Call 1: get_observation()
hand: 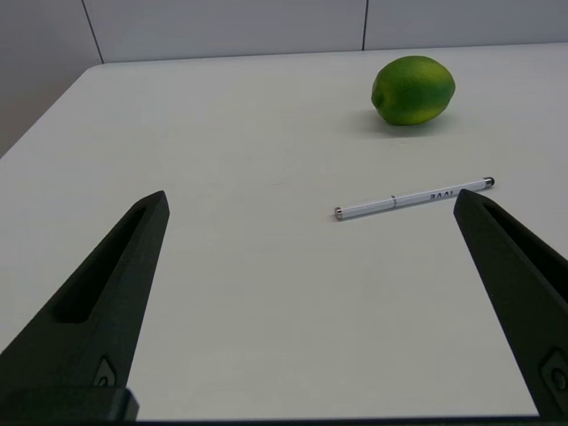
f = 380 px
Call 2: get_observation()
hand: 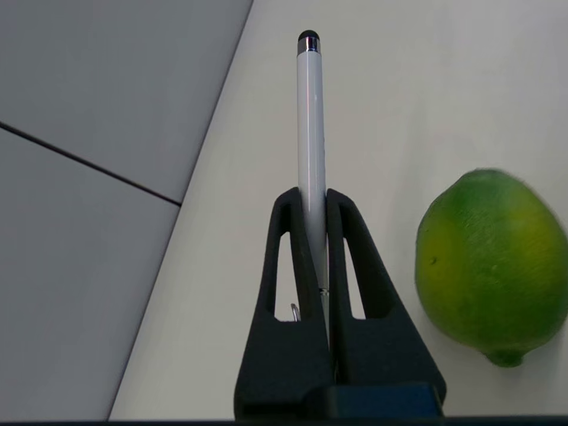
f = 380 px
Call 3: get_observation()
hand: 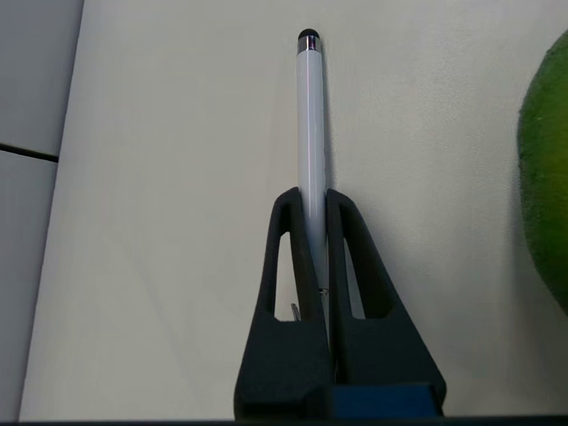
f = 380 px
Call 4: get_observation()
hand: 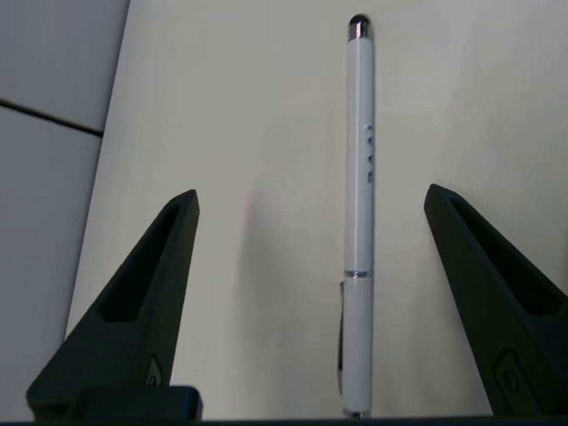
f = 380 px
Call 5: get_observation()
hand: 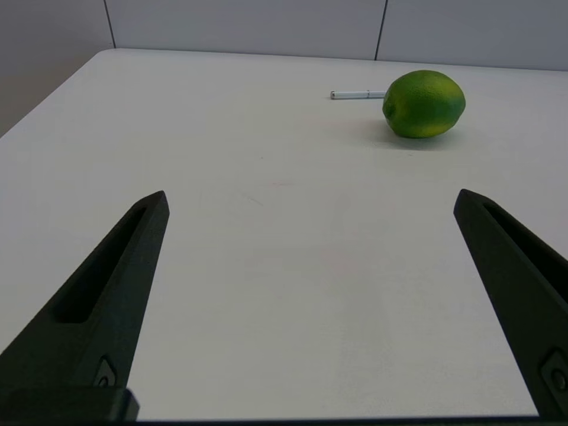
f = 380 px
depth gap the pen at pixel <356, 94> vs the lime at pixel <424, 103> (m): 0.114
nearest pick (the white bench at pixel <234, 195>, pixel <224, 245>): pixel <224, 245>
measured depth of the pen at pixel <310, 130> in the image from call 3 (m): 0.131
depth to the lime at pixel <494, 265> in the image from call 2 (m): 0.150
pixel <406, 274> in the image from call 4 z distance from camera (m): 0.128
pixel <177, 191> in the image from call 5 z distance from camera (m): 0.322
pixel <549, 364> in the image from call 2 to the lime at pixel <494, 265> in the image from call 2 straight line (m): 0.079
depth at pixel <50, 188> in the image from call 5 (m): 0.318
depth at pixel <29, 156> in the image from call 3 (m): 0.188
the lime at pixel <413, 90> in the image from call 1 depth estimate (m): 0.361
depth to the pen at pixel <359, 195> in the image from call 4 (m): 0.137
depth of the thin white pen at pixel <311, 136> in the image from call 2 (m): 0.121
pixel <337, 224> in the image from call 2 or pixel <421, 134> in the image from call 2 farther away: pixel <421, 134> in the image from call 2
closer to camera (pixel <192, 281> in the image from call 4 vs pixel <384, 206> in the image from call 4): pixel <384, 206> in the image from call 4
